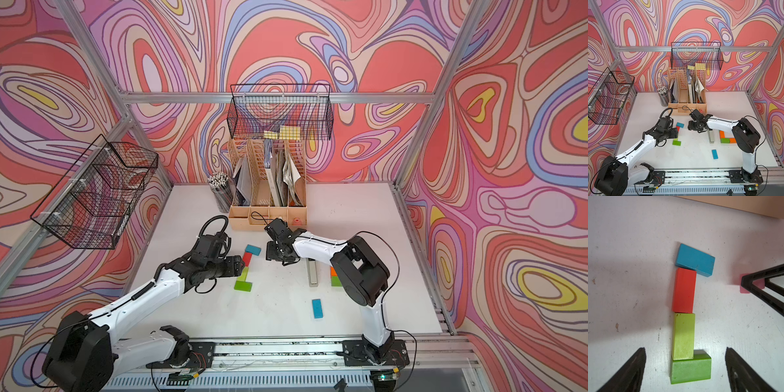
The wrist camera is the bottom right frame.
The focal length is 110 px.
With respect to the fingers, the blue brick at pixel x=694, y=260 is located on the right.
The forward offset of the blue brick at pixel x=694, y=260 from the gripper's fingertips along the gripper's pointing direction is 104mm.
